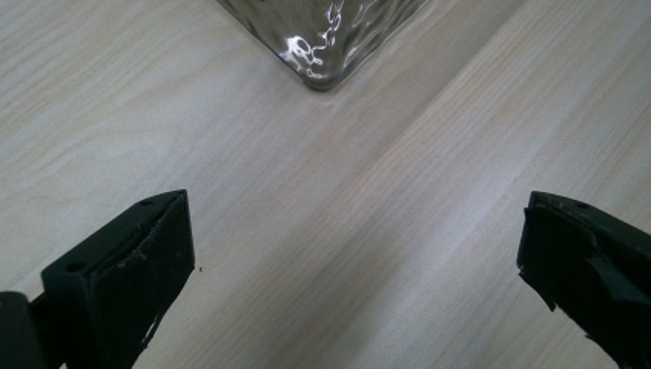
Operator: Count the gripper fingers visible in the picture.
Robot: There are two gripper fingers visible.
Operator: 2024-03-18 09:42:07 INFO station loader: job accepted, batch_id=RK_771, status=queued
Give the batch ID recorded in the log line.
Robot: RK_771
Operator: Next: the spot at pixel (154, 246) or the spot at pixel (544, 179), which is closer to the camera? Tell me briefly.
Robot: The spot at pixel (154, 246).
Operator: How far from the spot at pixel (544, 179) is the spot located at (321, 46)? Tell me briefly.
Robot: Roughly 12.2 centimetres.
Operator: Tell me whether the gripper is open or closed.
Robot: The gripper is open.
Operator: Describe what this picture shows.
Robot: Two black gripper fingers are held apart over a pale wood-grain surface, with the corner of a shiny, see-through greyish object at the top edge.
